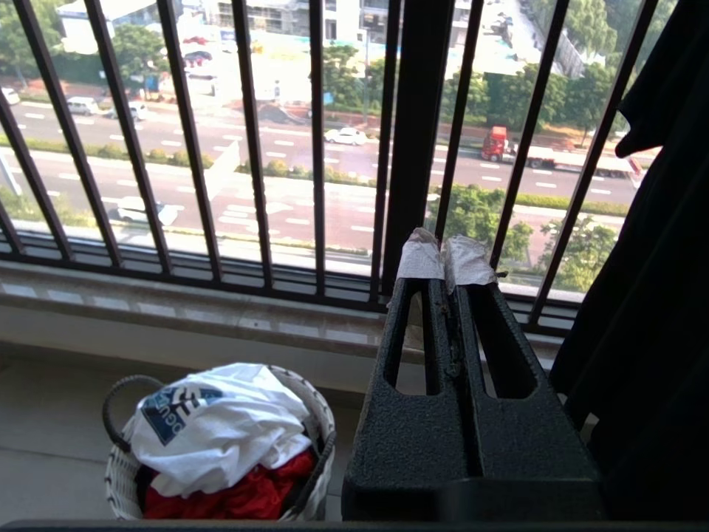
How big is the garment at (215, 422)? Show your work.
True span ~ 19.6 cm
Endpoints: (196, 374), (239, 480)
Span in pixels = sqrt((239 - 196)**2 + (480 - 374)**2) = 114 px
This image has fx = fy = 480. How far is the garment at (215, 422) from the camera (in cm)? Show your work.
Depth = focal length * true span / span in pixels = 480 * 19.6 / 114 = 82.5 cm
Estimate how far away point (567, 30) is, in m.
0.764
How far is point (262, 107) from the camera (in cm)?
90.6
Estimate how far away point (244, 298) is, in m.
1.199
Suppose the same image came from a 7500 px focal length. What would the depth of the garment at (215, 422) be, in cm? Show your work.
Depth = focal length * true span / span in pixels = 7500 * 19.6 / 114 = 1289.5 cm
